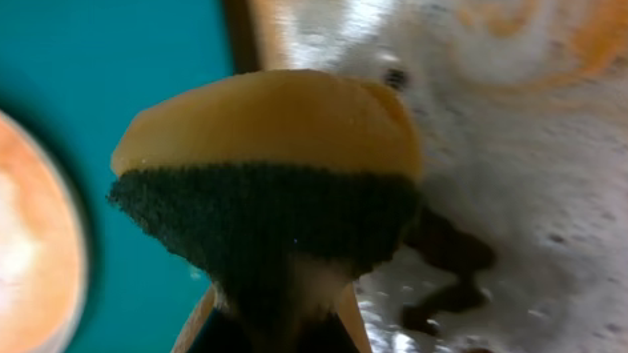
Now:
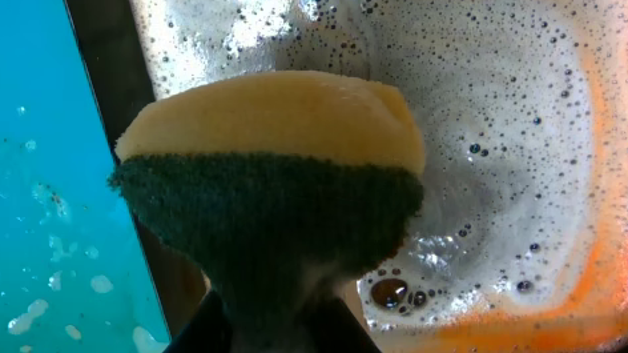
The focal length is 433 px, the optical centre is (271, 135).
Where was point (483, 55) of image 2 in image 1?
[559, 161]
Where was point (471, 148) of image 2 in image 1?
[549, 237]
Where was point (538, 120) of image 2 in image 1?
[609, 216]
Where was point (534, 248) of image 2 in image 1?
[611, 328]
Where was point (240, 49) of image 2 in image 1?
hidden
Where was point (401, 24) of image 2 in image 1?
[489, 135]
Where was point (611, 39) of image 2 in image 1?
out of view
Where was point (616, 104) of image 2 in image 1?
out of view
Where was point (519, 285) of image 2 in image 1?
out of view
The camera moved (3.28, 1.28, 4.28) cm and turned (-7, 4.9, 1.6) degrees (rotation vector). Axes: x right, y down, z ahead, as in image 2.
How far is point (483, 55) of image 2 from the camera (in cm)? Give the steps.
In image 1: (559, 161)
Lens distortion: small
With the camera's turn undone = (559, 161) rotated by (7, -4.9, -1.6) degrees = (508, 101)
Disparity in y = 101 - 55 = 46 px
Pixels from centre = 101 - 135 = -34 px
Depth = (focal length * move down - pixels from centre * move ahead) / disparity = (433 * 1.28 - (-34) * 4.28) / 46 = (554.24 - (-145.52)) / 46 = 699.76 / 46 = 15.2 cm
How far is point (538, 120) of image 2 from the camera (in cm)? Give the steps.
In image 1: (609, 216)
Lens distortion: small
With the camera's turn undone = (609, 216) rotated by (7, -4.9, -1.6) degrees = (550, 151)
Disparity in y = 151 - 120 = 31 px
Pixels from centre = 151 - 135 = 16 px
Depth = (focal length * move down - pixels from centre * move ahead) / disparity = (433 * 1.28 - 16 * 4.28) / 31 = (554.24 - 68.48) / 31 = 485.76 / 31 = 15.7 cm
